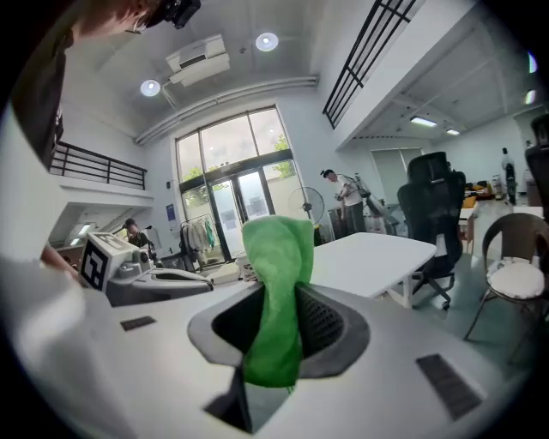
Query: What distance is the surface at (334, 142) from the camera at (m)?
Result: Approximately 3.25 m.
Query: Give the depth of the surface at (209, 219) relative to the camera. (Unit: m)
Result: Approximately 3.22 m.
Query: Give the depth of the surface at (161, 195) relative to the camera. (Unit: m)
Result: Approximately 3.09 m.
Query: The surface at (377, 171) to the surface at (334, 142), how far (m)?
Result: Approximately 1.66 m.
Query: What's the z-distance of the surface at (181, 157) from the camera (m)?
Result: Approximately 3.45 m.
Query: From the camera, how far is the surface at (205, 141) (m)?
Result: Approximately 3.49 m.
